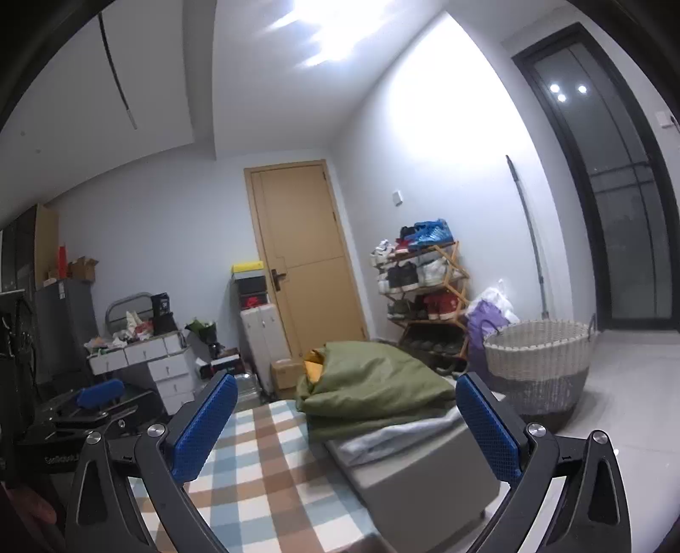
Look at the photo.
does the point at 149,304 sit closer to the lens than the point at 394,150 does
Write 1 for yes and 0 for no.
1
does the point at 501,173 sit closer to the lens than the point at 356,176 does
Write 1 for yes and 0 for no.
1
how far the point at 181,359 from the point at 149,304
Around 0.62 m.
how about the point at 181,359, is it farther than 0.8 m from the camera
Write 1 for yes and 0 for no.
1
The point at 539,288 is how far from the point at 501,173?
Around 0.86 m.
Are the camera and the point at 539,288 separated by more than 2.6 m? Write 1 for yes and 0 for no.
0
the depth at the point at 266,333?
Maybe 1.81 m.
